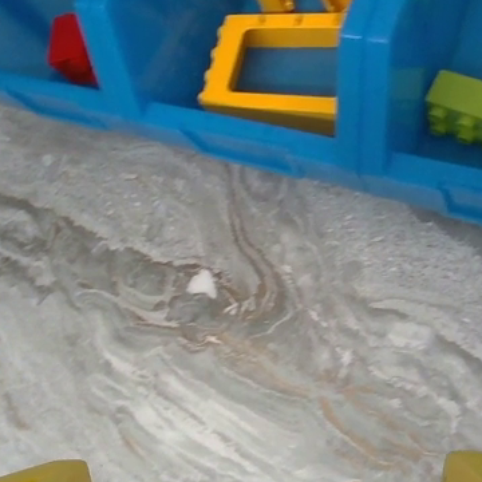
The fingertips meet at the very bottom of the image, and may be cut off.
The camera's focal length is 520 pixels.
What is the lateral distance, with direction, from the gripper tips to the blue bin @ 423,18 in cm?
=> 7.5 centimeters to the right
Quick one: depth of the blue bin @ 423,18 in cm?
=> 24.0 centimeters
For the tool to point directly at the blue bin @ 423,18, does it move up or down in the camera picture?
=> Up
